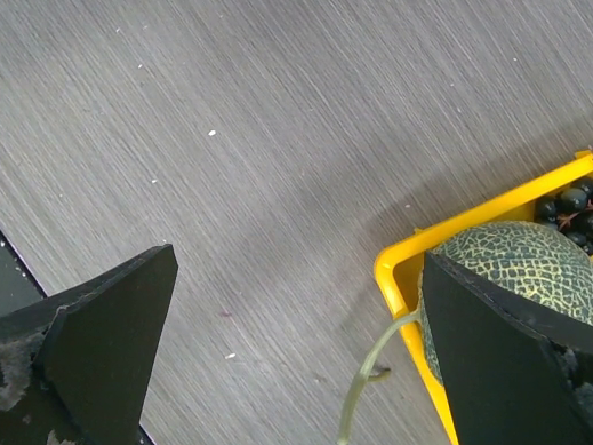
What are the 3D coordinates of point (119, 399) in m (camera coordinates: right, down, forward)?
(-0.043, 0.043, 0.110)

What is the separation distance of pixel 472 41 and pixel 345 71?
11.0cm

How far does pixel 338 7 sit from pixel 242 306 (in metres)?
0.260

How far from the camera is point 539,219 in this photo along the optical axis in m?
0.347

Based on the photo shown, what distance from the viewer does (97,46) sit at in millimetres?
363

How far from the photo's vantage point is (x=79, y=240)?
14.66 inches

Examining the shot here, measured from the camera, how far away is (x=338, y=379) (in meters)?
0.381

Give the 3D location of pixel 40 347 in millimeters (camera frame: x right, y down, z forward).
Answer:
(-43, 21, 77)

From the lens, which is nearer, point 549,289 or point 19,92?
point 549,289

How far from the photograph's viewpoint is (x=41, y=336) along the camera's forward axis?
0.078 meters

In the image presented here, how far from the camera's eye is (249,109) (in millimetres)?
367

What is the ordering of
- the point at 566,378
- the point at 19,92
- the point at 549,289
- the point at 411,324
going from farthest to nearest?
the point at 19,92, the point at 411,324, the point at 549,289, the point at 566,378

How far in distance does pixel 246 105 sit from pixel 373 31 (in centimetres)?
12.2

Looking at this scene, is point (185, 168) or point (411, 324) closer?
point (411, 324)

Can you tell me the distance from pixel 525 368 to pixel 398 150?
0.998ft

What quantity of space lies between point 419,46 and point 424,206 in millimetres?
133

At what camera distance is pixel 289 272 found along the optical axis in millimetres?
376

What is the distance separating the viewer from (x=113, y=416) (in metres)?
0.107

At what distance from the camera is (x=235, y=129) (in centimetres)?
36.8

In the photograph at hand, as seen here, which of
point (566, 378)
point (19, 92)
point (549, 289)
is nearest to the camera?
point (566, 378)

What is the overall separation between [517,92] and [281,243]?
0.235m

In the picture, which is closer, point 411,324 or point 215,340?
point 411,324

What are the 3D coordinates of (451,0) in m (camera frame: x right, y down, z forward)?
(0.130, -0.185, 0.363)
